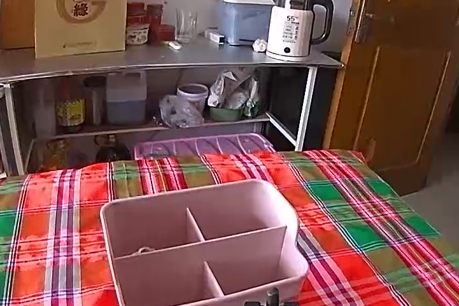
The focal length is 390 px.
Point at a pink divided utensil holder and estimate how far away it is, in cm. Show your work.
Pixel: (191, 253)
Edges: (119, 300), (307, 263)
Size in pixels = √((307 − 119)² + (300 − 263)²) = 192 px
Real size ≈ 15.1 cm
Depth = focal length × real size / size in pixels = 390 × 15.1 / 192 = 30.7 cm
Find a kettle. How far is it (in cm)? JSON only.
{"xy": [291, 29], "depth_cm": 116.3}
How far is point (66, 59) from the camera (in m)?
1.03
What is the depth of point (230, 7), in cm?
126.7
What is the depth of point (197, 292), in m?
0.32
